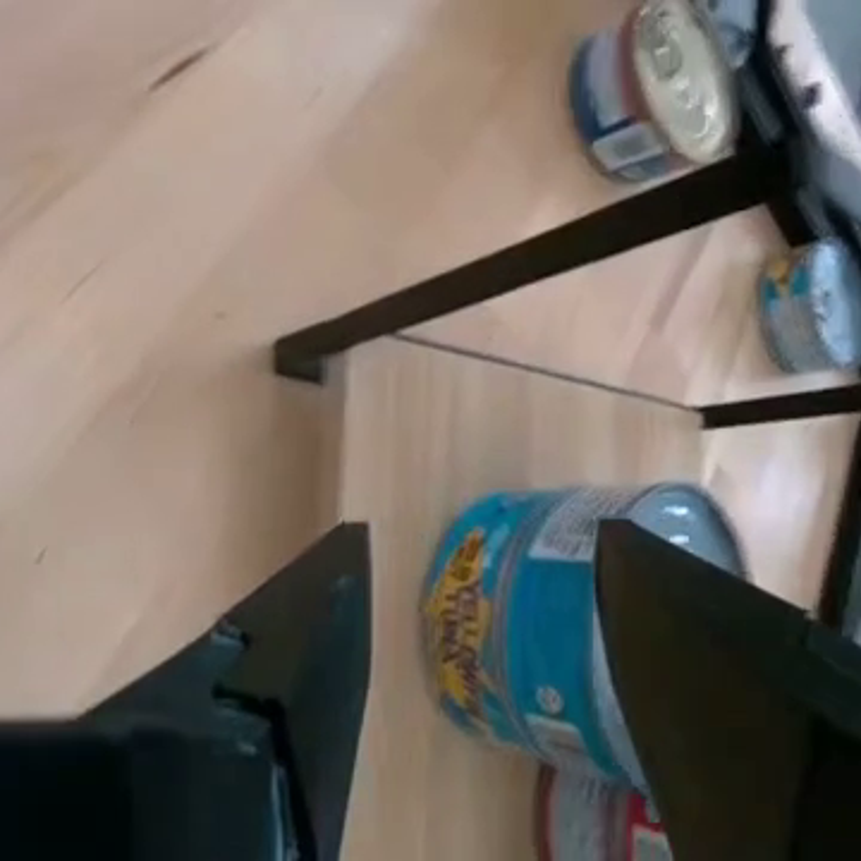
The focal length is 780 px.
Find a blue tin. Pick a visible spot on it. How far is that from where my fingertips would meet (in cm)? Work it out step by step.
Where the fingertips would meet: pixel (472, 559), depth ≈ 10.9 cm
Blue tin: pixel (558, 627), depth ≈ 19.8 cm
Forward = object depth - fingertip depth = 19.8 - 10.9 = 8.9 cm
Right of the fingertips ≈ 3.1 cm
Down from the fingertips ≈ 3.3 cm
Total distance = √(forward² + right² + down²) = √(8.9² + 3.1² + 3.3²) = 10.0 cm
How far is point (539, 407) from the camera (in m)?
0.282
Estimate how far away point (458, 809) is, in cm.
24.0
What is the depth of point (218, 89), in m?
0.264
